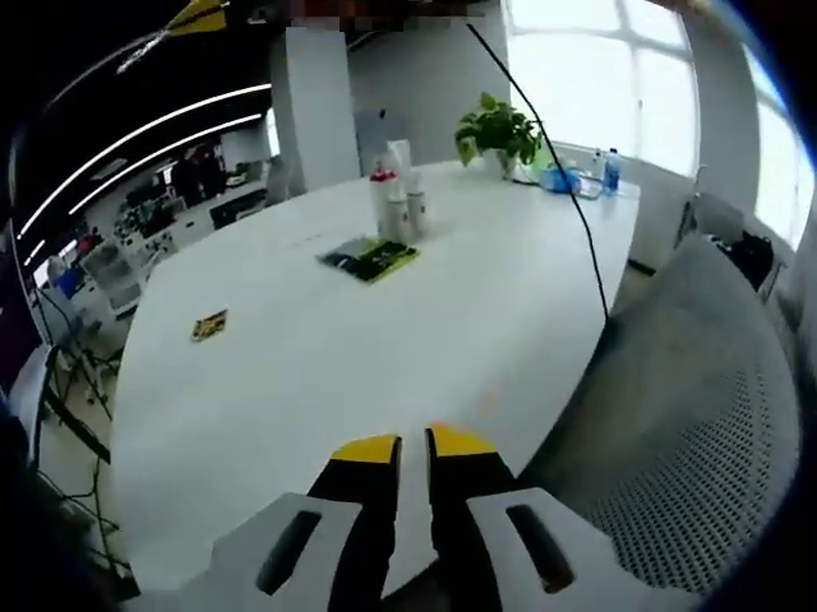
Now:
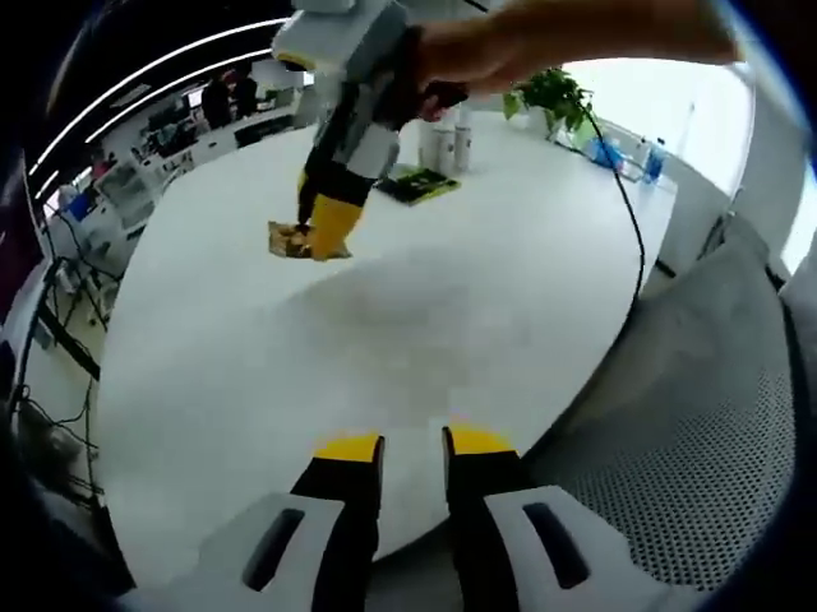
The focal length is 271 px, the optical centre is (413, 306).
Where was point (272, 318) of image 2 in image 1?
[260, 407]
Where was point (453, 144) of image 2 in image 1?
[408, 213]
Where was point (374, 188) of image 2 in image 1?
[339, 269]
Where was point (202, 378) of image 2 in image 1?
[205, 463]
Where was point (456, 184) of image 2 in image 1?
[415, 252]
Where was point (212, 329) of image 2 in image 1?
[209, 419]
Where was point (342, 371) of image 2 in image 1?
[326, 450]
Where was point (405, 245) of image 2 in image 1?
[371, 324]
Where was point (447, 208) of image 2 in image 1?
[409, 278]
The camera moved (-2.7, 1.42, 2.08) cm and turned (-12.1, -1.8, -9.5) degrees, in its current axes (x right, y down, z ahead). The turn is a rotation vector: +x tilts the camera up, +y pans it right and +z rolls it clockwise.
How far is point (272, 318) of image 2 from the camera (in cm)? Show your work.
Match in image 1: (260, 407)
Lens distortion: too large to triangulate
Depth ≈ 21.4 cm
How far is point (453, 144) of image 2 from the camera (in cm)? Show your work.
Match in image 1: (408, 213)
Lens distortion: too large to triangulate
Depth ≈ 38.5 cm
